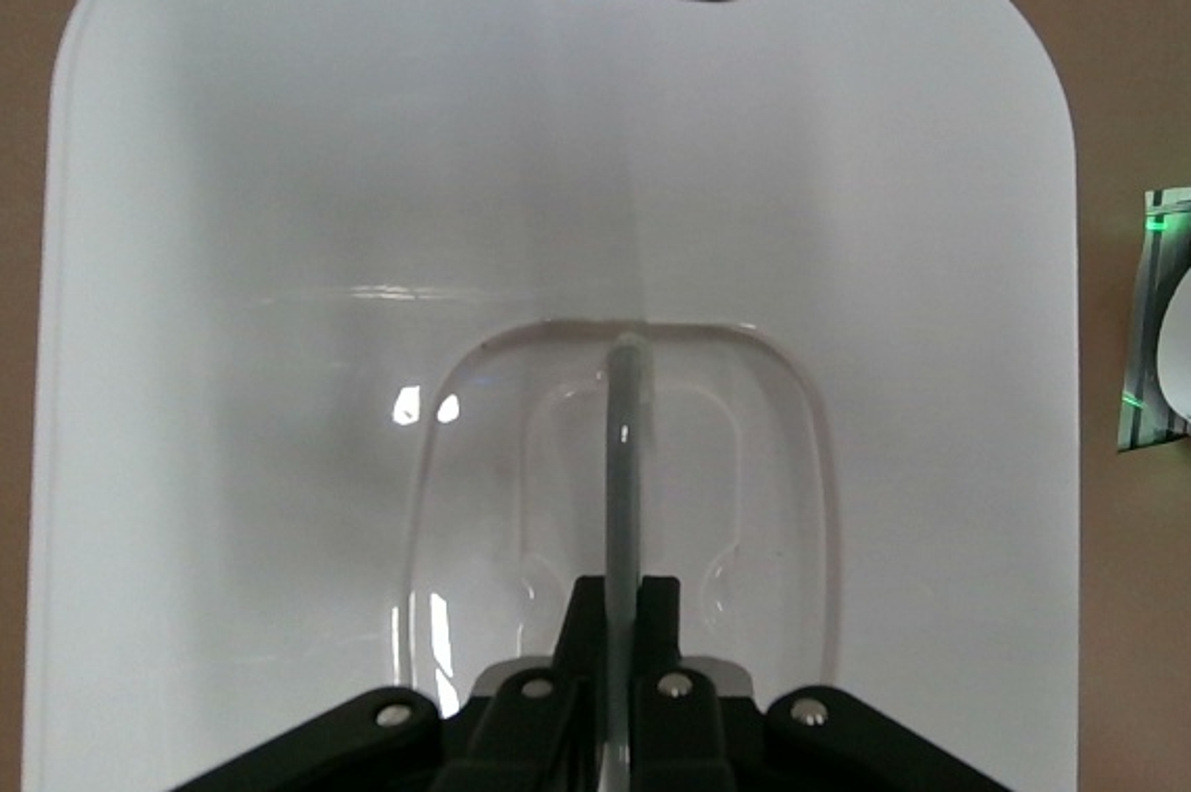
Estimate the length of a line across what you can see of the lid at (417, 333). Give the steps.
Physical size ≈ 23.7 cm
Opposite edges: (38, 333), (1077, 333)
Size in the image = 1077 − 38 = 1039 px
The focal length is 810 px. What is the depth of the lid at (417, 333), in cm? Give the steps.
Depth = focal length × physical size / size in the image = 810 × 23.7 / 1039 = 18.5 cm
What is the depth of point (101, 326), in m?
0.161
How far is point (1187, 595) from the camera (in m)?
0.665
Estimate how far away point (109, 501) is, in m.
0.162
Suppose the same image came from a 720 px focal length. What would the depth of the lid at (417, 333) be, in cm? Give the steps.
Depth = focal length × physical size / size in the image = 720 × 23.7 / 1039 = 16.4 cm
